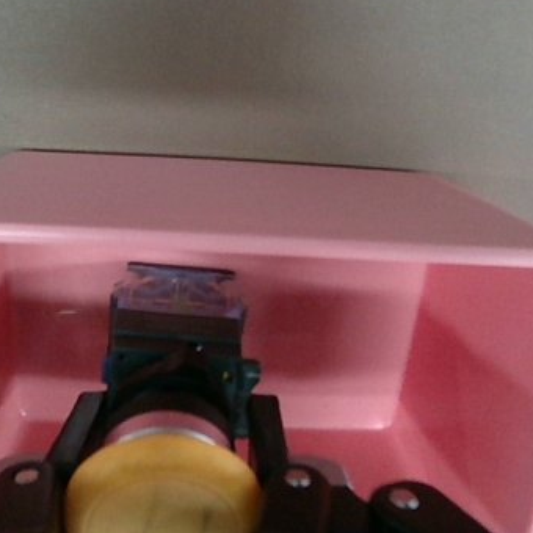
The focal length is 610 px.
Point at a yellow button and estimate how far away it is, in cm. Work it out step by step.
Position in the image: (163, 505)
Edge pixels: (66, 509), (257, 509)
Span in pixels = 257 - 66 = 191 px
Actual span ≈ 3.5 cm
Depth = focal length · actual span / span in pixels = 610 · 3.5 / 191 = 11.2 cm
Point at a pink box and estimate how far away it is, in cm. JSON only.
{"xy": [431, 334], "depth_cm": 18.8}
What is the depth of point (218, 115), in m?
0.172
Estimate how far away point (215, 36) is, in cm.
16.5
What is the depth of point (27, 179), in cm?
14.0
